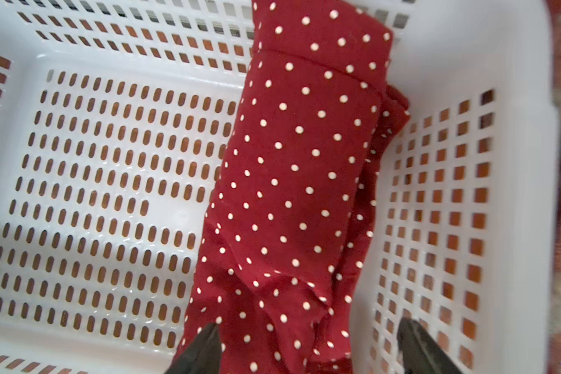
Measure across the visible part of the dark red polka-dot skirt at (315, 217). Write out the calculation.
True size ~ 9.5 cm
Opposite edges: (211, 198), (373, 228)
Size in the image = sqrt((373 - 211)**2 + (228 - 198)**2) = 165 px
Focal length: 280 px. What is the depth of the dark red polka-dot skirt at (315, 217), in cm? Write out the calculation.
Distance from the camera = focal length * true size / size in the image = 280 * 9.5 / 165 = 16.1 cm
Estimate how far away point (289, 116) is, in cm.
15.1
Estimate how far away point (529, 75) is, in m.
0.108
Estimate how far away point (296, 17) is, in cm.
14.7
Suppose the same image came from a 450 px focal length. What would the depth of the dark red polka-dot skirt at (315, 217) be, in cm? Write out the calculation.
Distance from the camera = focal length * true size / size in the image = 450 * 9.5 / 165 = 25.9 cm
